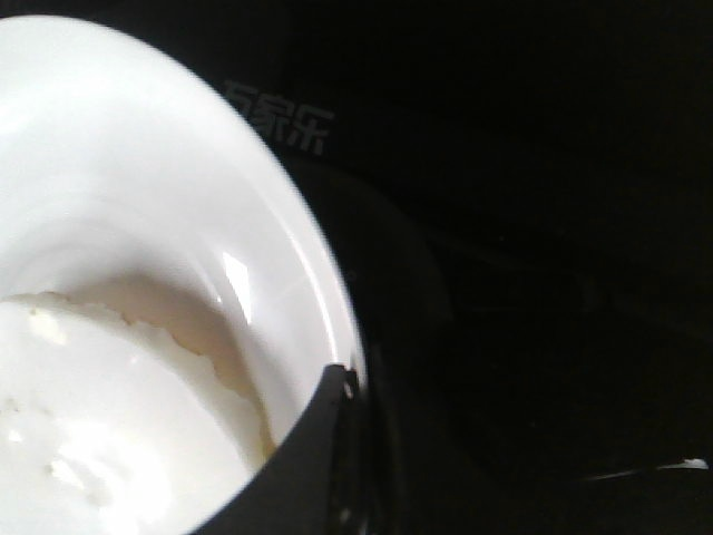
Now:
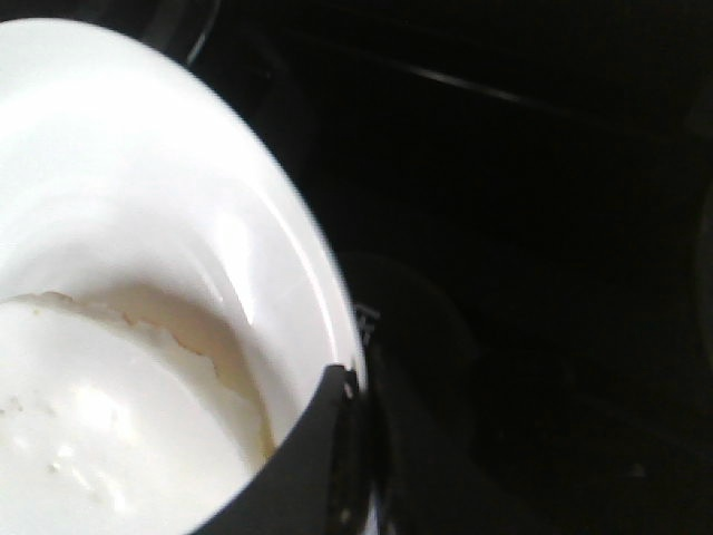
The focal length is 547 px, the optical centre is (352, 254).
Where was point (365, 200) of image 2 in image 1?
out of view
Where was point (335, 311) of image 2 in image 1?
moved
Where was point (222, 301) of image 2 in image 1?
moved
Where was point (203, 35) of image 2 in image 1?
out of view
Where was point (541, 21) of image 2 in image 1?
out of view
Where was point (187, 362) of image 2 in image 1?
moved
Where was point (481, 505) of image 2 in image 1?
on the gripper
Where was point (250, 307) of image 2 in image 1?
moved
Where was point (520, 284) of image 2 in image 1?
[520, 50]
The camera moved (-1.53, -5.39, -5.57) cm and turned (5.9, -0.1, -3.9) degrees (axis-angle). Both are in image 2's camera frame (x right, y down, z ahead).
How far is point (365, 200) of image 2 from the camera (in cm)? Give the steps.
In image 1: out of view, so can't triangulate
Depth ≈ 25.6 cm
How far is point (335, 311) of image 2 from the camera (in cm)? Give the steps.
In image 1: it moved, so can't triangulate
Depth ≈ 13.8 cm
